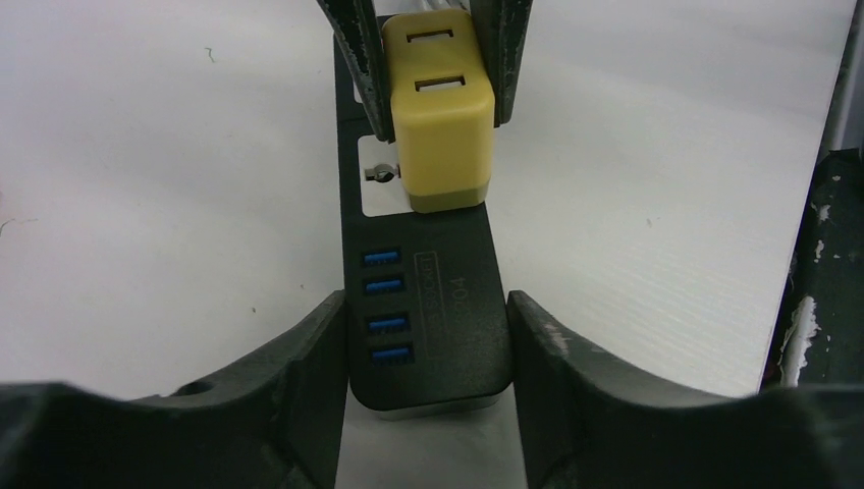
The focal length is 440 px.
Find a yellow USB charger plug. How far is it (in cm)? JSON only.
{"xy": [442, 96], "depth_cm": 10.7}
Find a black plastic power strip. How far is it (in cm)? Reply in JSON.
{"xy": [430, 359], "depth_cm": 12.5}
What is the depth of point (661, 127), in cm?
20.3
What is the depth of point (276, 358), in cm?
8.9
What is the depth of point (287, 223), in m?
0.192
